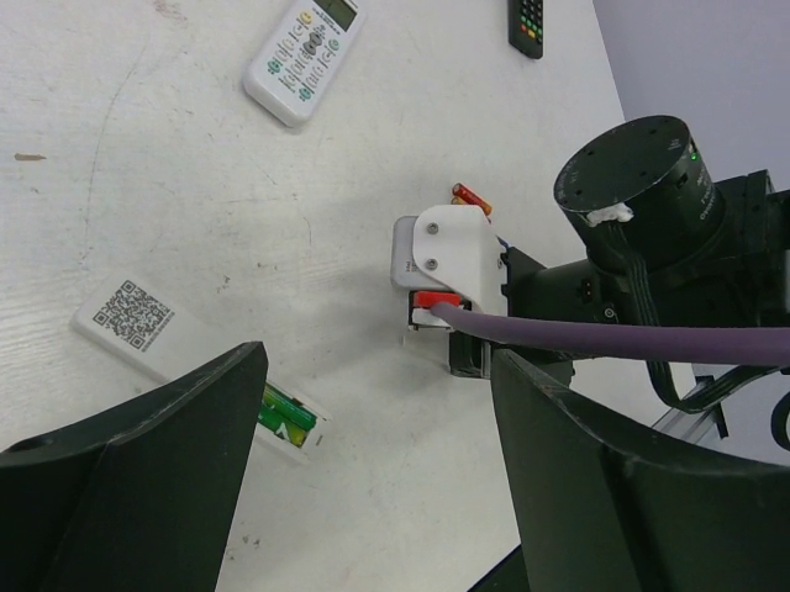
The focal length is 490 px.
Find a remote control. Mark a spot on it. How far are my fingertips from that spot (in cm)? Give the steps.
Where the fingertips would meet: pixel (376, 357), depth ≈ 14.9 cm
Remote control: pixel (289, 77), depth ≈ 31.6 cm
Forward = object depth - fingertip depth = 31.6 - 14.9 = 16.7 cm
Right of the fingertips ≈ -6.2 cm
Down from the fingertips ≈ -16.4 cm
Straight-line distance = √(forward² + right² + down²) = √(16.7² + (-6.2)² + (-16.4)²) = 24.2 cm
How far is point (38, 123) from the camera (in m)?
0.244
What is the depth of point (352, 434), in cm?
32.9
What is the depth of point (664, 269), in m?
0.209
